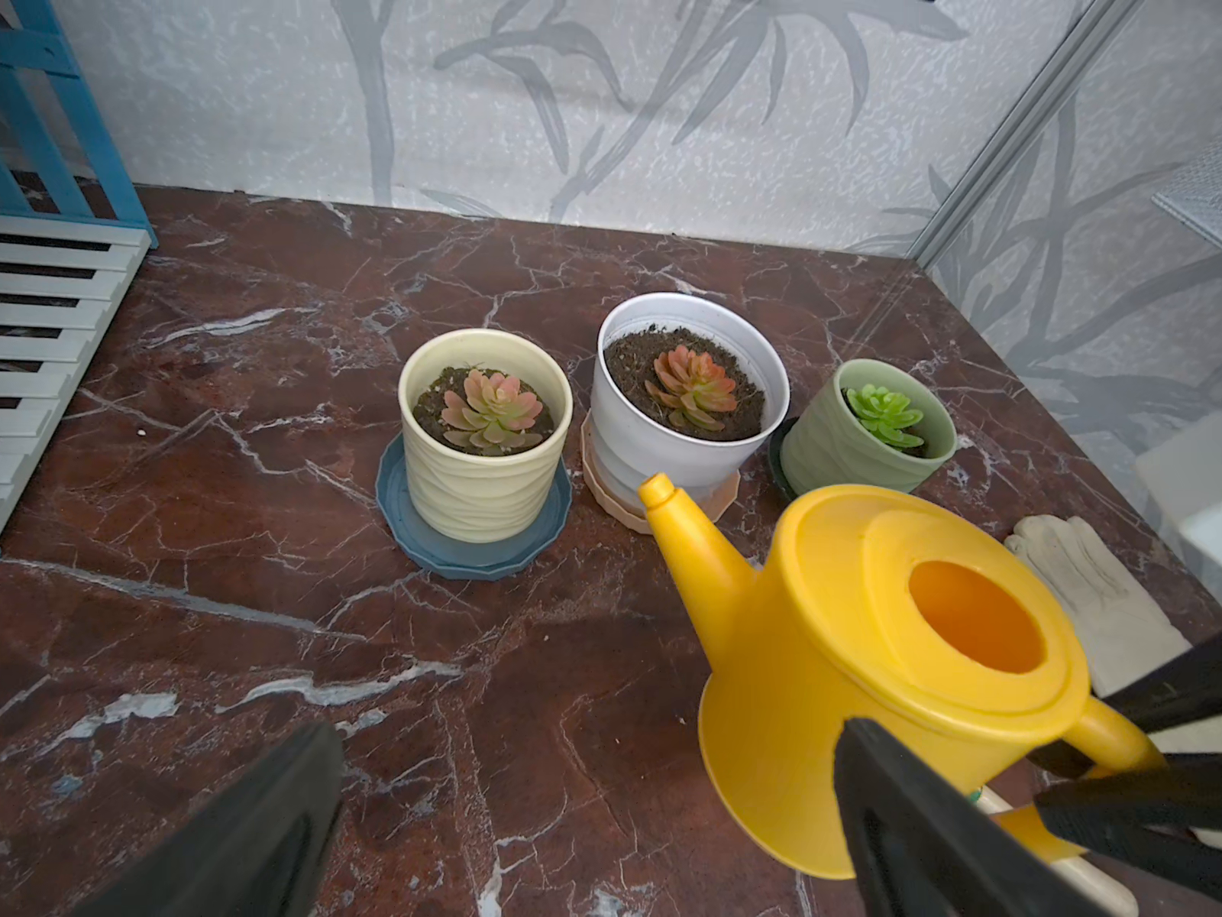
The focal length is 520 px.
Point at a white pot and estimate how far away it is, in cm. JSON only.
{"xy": [476, 494], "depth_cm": 30.5}
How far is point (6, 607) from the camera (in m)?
0.277
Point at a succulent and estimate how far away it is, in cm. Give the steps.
Position in the image: (491, 418)
Edge pixels: (446, 405), (535, 419)
Span in pixels = √((535 - 446)² + (419 - 405)²) = 90 px
True span ≈ 5.6 cm
Distance = focal length · true span / span in pixels = 520 · 5.6 / 90 = 32.4 cm
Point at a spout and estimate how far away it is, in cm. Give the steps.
Position in the image: (716, 575)
Edge pixels: (673, 577), (736, 550)
Span in pixels = √((736 - 673)² + (577 - 550)²) = 69 px
True span ≈ 2.9 cm
Distance = focal length · true span / span in pixels = 520 · 2.9 / 69 = 21.9 cm
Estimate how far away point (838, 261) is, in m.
0.735
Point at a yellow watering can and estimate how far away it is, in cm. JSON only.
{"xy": [893, 622], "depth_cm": 15.8}
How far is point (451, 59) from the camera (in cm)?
50.8
